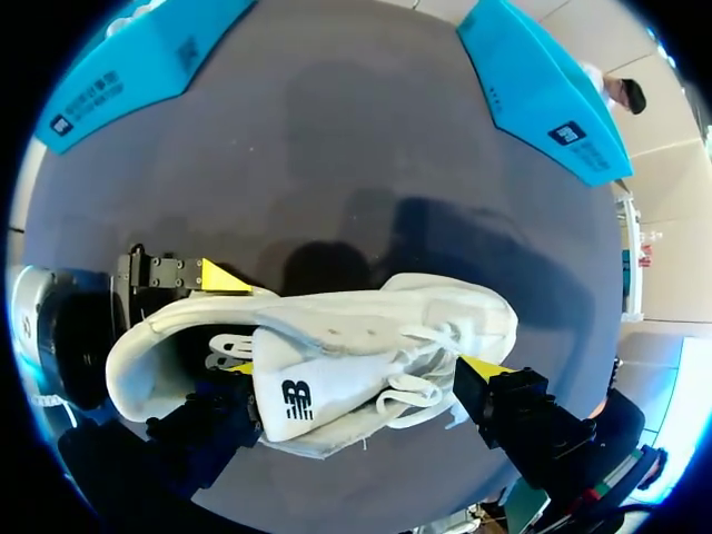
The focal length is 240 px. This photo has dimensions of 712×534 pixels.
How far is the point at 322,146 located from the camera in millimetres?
188

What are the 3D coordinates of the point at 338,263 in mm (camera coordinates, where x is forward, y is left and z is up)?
(191, 27, 9)

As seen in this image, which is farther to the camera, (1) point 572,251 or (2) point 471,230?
(1) point 572,251

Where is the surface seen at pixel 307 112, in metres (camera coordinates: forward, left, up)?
(0.183, 0.063, 0.157)

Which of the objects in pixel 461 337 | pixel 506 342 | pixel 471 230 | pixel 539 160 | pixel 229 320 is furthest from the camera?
pixel 539 160

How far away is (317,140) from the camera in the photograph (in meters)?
0.186

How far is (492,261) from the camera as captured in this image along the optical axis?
0.770 feet

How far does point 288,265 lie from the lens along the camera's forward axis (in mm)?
180

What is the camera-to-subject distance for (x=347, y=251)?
0.633 feet

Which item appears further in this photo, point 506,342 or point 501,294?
point 501,294

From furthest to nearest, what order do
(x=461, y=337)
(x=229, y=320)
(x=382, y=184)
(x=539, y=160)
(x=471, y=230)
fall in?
1. (x=539, y=160)
2. (x=471, y=230)
3. (x=382, y=184)
4. (x=461, y=337)
5. (x=229, y=320)

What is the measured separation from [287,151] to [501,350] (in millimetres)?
249

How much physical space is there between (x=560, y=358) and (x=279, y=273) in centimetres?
43.4

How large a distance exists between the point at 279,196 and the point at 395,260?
0.375 ft

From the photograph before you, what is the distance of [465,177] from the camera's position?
0.228 metres

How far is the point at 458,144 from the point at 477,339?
0.702ft

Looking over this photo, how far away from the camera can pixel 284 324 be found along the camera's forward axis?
9.6cm

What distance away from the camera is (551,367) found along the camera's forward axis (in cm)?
27.6

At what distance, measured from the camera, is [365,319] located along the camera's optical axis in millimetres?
116

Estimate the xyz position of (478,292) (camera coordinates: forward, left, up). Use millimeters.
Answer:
(166, -82, -14)

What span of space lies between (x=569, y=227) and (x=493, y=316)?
0.305 meters

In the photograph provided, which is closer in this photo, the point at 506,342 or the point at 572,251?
the point at 506,342

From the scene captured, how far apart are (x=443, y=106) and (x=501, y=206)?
0.144m
